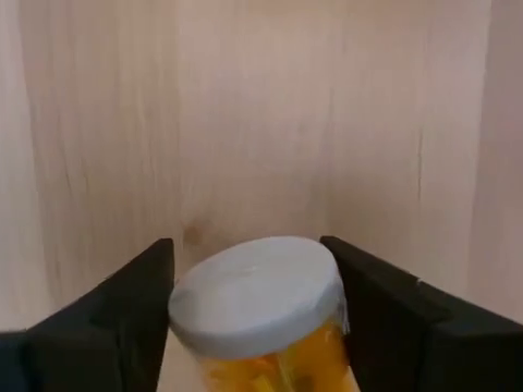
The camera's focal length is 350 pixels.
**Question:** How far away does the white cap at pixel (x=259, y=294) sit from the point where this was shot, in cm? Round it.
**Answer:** approximately 8cm

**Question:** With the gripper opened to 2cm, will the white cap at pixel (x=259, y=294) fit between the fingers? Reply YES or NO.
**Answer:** NO

